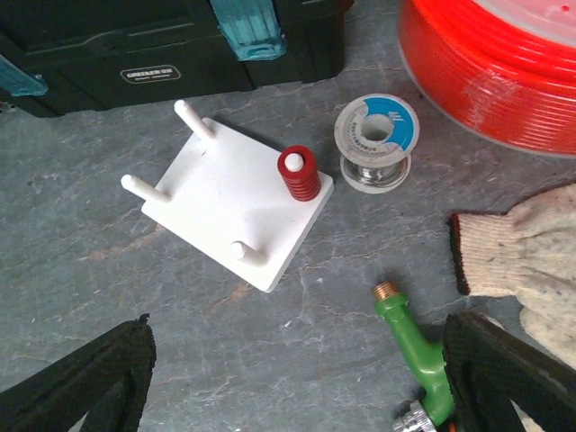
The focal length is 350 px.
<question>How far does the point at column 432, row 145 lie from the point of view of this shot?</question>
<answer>12.8 inches</answer>
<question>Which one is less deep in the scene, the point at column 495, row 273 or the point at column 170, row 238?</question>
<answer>The point at column 495, row 273</answer>
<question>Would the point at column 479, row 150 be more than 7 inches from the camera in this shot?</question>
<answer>Yes</answer>
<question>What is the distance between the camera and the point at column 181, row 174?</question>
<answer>13.9 inches</answer>
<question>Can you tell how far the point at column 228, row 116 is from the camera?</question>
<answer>15.0 inches</answer>
